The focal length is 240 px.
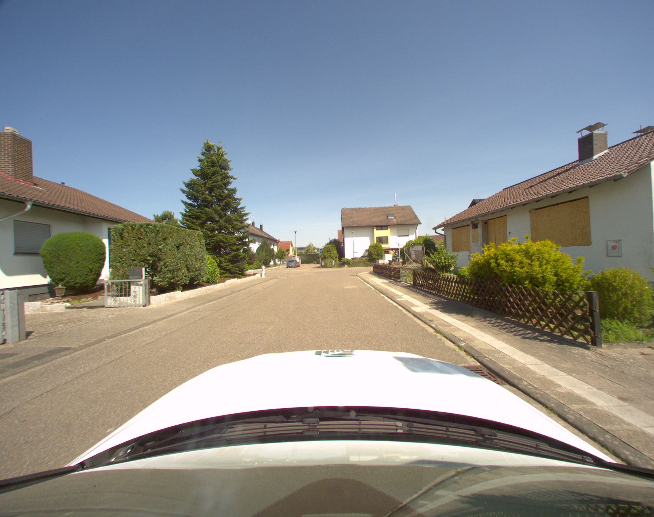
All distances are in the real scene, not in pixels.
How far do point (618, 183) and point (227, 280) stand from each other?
17131 millimetres

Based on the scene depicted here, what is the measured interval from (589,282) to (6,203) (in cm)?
1705

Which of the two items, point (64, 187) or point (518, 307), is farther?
point (64, 187)

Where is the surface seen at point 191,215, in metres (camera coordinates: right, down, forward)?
(-10.04, -2.95, 17.52)

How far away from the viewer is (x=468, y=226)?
15.3 meters

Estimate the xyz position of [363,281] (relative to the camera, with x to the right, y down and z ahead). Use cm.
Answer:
(199, 148, 1529)

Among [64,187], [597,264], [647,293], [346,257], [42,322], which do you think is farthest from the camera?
[346,257]

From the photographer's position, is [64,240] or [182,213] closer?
[64,240]

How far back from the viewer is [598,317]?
14.3ft

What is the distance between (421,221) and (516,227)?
104 ft

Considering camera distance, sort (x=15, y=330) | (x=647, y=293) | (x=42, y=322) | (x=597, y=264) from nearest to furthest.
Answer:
1. (x=647, y=293)
2. (x=15, y=330)
3. (x=42, y=322)
4. (x=597, y=264)

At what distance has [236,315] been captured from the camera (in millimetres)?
6644

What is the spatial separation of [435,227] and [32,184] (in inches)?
872

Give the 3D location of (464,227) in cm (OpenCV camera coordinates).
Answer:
(853, -190, 1572)

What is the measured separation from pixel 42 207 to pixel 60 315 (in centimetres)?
610

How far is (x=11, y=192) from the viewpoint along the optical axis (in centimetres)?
774

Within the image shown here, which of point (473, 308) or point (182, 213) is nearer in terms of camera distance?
point (473, 308)

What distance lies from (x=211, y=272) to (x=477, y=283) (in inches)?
513

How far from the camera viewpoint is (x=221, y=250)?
1852cm

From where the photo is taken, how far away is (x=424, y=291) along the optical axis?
32.0 feet

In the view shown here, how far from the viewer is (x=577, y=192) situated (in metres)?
8.52

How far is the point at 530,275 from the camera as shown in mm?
5255

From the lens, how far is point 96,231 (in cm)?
1199
